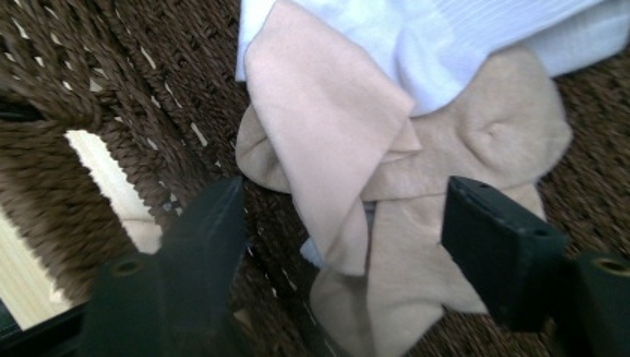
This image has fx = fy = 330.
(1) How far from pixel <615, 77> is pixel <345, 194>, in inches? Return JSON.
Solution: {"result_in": 6.2}
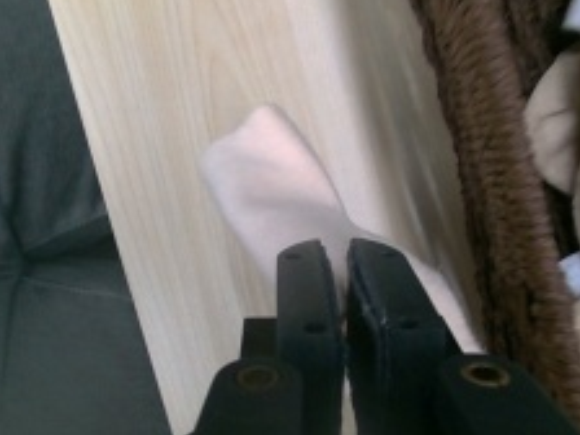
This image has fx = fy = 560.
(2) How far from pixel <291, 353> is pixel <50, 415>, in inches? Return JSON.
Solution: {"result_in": 13.7}
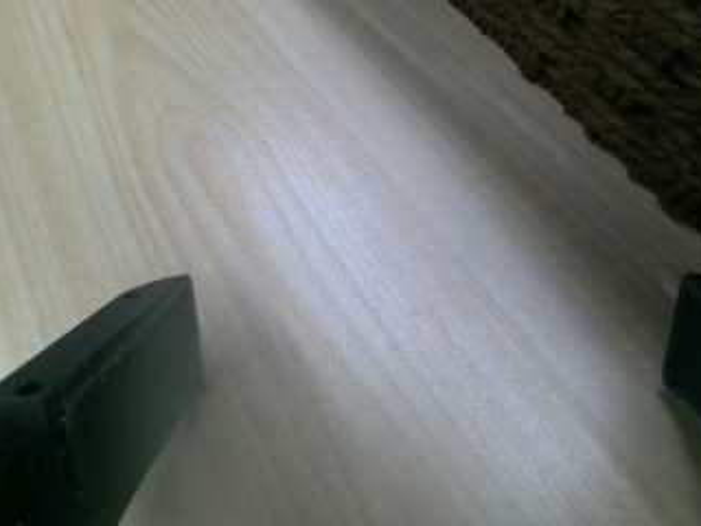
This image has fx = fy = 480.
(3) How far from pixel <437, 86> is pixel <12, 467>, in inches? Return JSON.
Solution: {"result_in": 4.7}
